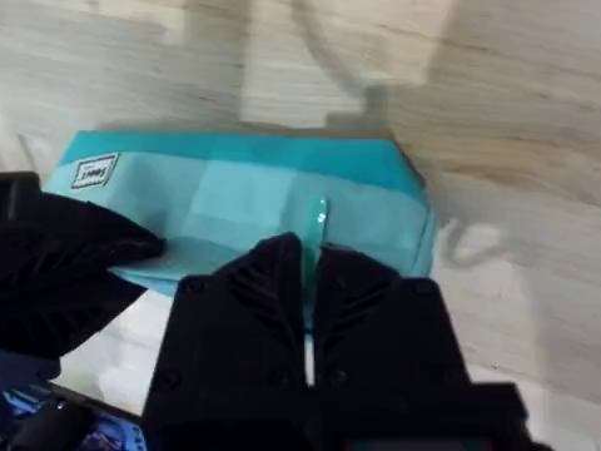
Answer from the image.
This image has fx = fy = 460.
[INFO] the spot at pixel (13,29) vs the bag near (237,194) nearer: The bag near (237,194)
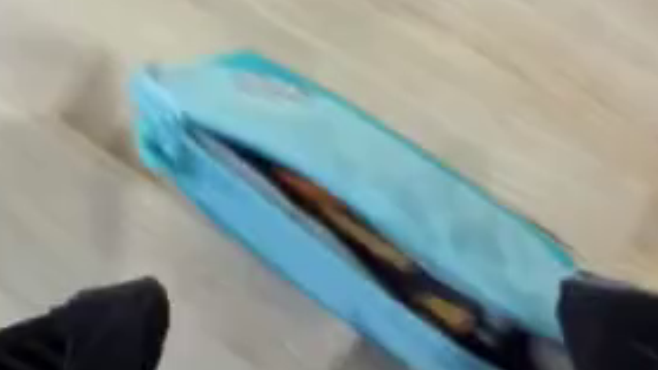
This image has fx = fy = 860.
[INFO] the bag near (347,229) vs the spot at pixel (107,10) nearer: The bag near (347,229)
